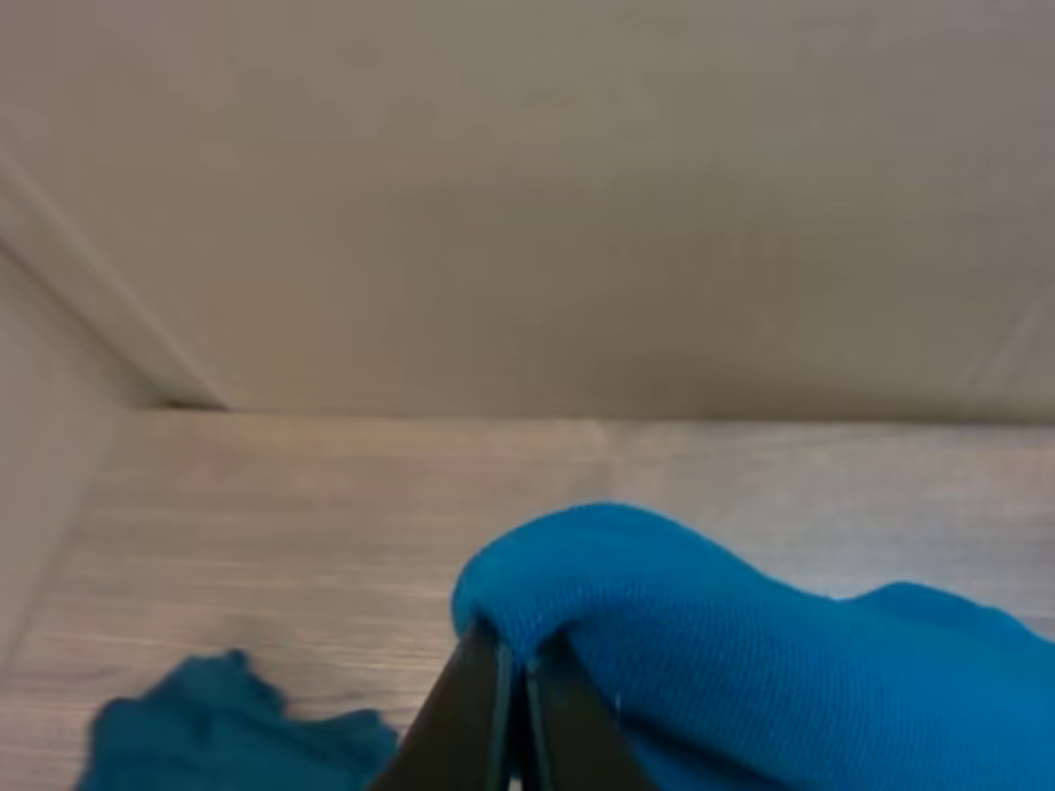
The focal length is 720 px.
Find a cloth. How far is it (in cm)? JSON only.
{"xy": [203, 737], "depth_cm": 47.6}
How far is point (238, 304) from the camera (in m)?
0.576
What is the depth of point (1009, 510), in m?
0.558
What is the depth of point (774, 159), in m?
0.416
